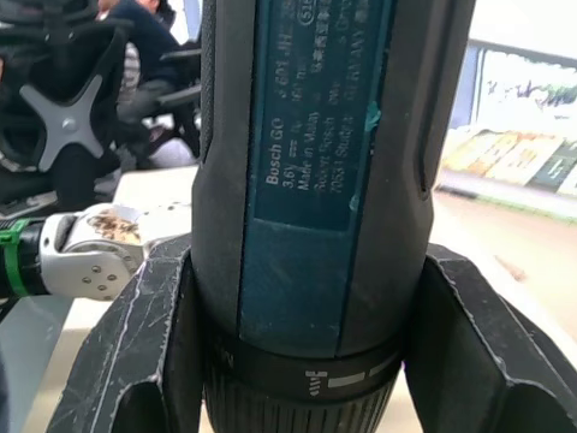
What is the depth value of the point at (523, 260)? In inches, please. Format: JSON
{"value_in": 17.2}
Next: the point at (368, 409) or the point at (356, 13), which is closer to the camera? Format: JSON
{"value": "point at (356, 13)"}
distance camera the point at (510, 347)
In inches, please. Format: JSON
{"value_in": 2.5}
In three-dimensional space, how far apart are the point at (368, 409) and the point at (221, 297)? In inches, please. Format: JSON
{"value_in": 1.3}
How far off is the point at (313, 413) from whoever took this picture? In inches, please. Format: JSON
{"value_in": 3.0}
